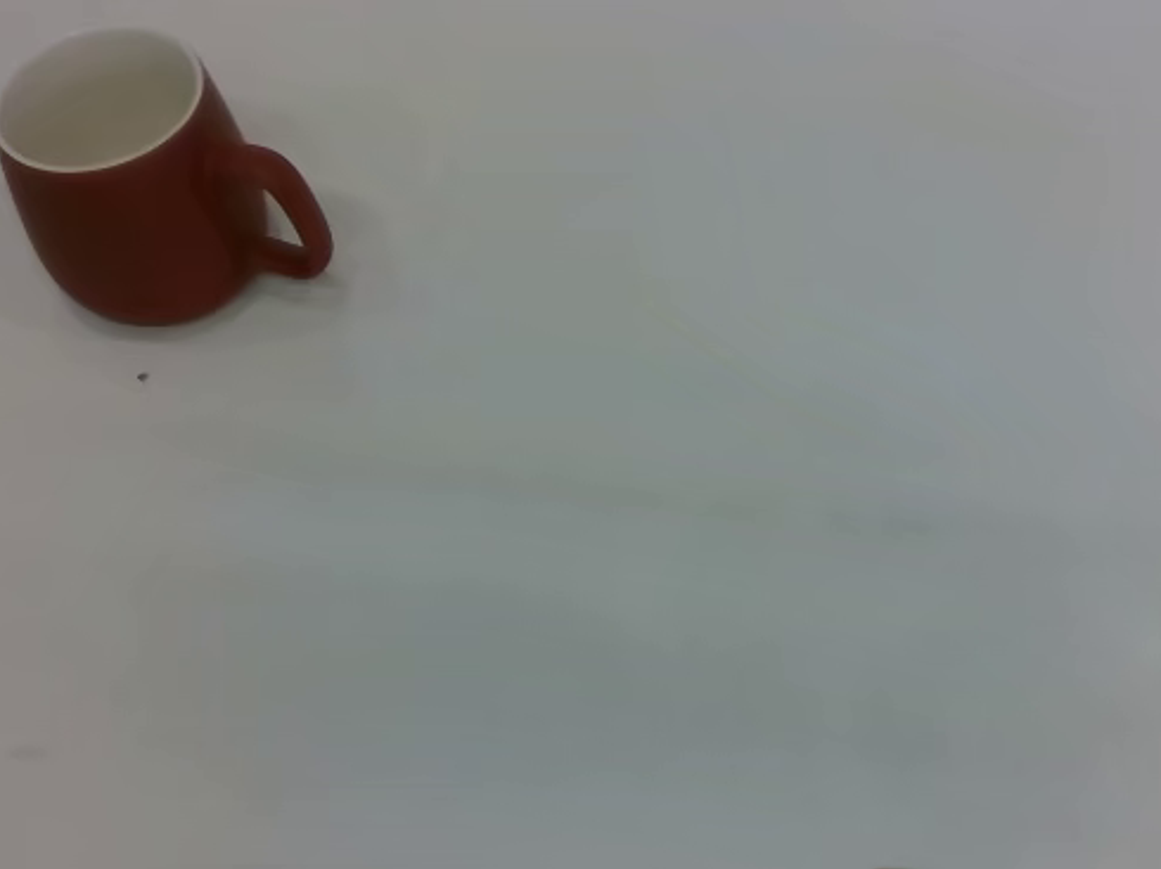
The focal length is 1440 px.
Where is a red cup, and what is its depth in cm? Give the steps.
Pixel: (136, 178)
Endpoints: (21, 220), (241, 138)
Apparent size = sqrt((241 - 21)^2 + (220 - 138)^2) = 235 px
Actual size: about 9.2 cm
Depth = focal length * actual size / apparent size = 1440 * 9.2 / 235 = 56.4 cm
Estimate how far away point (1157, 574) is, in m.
0.532
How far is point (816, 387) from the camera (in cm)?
57.9
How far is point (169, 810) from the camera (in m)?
0.500
